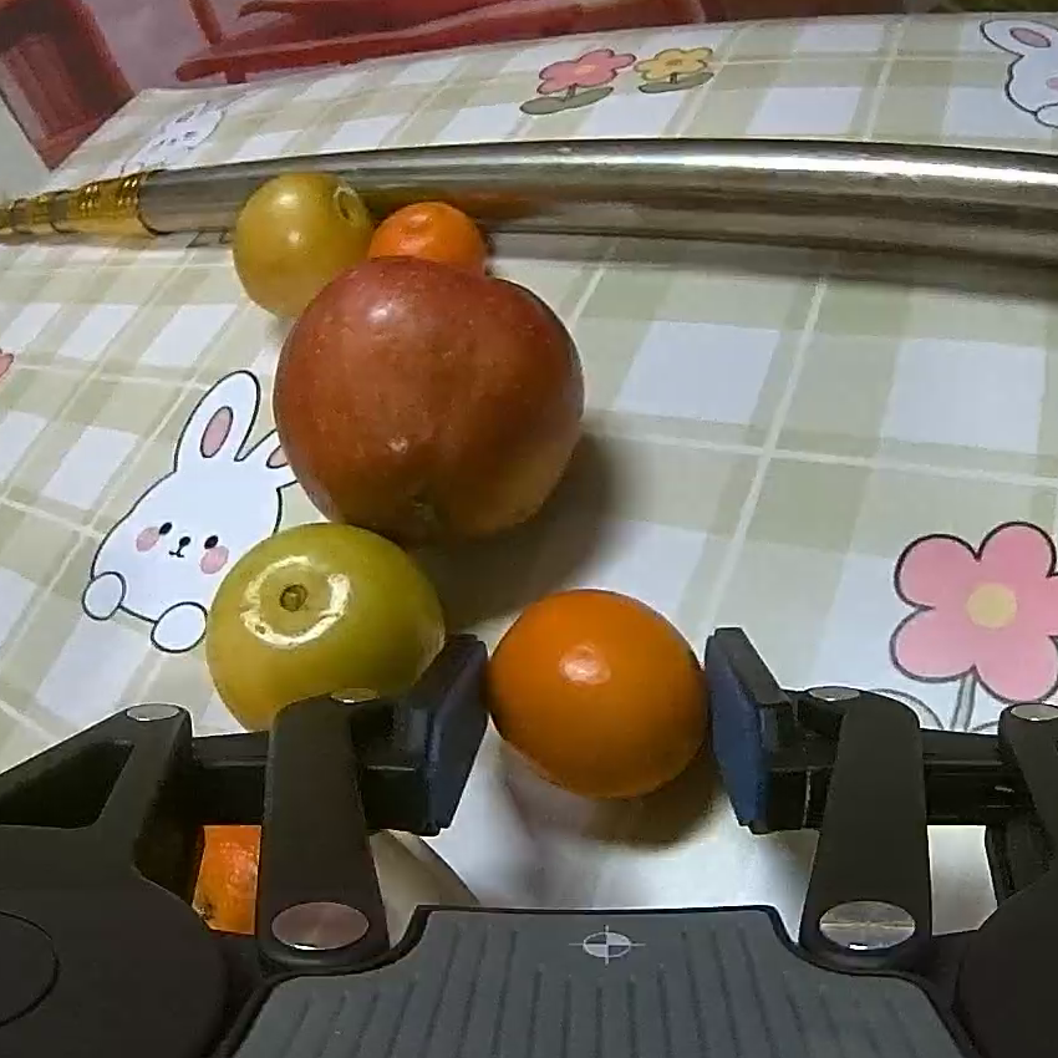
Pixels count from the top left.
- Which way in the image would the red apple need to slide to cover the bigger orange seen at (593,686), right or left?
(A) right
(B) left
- A
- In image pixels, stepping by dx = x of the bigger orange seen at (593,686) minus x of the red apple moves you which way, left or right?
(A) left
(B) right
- B
